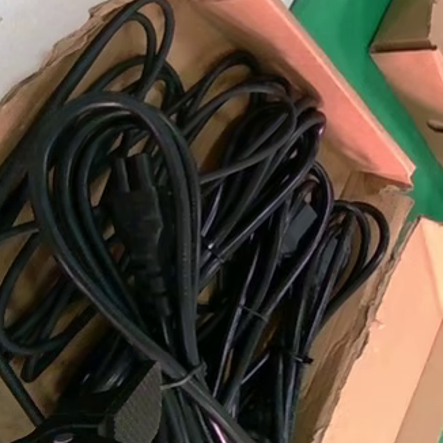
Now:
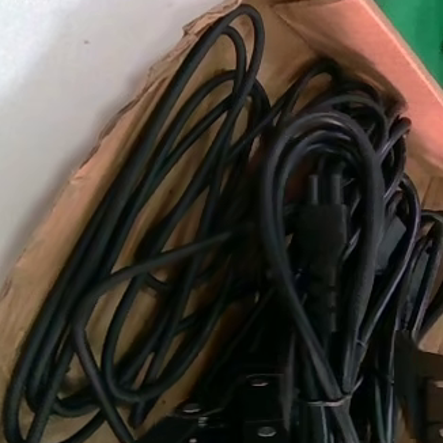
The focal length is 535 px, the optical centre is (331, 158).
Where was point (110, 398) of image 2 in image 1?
[2, 352]
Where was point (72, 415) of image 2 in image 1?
out of view
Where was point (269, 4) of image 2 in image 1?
out of view
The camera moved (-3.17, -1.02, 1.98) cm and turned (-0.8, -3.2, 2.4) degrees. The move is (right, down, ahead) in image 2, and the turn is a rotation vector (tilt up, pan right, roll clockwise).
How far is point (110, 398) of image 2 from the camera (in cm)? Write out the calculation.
Match in image 1: (2, 352)
Lens distortion: too large to triangulate
Estimated depth ~ 18.2 cm
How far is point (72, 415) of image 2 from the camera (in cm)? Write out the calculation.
Match in image 1: out of view, so can't triangulate
Estimated depth ~ 17.8 cm
